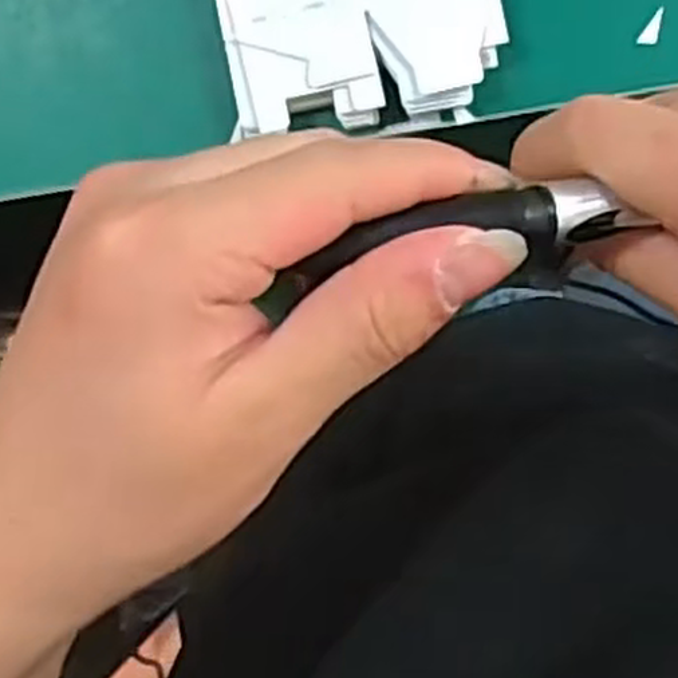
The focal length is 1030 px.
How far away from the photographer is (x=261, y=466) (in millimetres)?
217

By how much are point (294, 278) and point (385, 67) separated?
340 millimetres

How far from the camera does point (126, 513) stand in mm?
214

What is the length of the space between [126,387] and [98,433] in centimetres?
1.2

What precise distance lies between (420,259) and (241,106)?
356 mm

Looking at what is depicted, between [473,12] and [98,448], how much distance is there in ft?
1.247

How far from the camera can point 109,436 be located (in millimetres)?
209

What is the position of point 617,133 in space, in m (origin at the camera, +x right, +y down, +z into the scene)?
(0.060, -0.045, 0.217)

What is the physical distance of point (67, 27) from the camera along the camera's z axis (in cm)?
56.7

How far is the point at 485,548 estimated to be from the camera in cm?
30.3

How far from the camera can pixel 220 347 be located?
20.9 cm

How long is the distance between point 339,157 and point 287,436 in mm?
59

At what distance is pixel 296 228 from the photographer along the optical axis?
20.5 cm

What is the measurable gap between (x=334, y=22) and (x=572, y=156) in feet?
1.070

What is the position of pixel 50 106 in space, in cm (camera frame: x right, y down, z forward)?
(-16.4, -13.3, 58.2)

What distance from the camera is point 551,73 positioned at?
54.4cm

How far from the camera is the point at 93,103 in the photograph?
22.62 inches

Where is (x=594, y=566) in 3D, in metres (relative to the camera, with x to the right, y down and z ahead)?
(0.073, 0.064, 0.296)
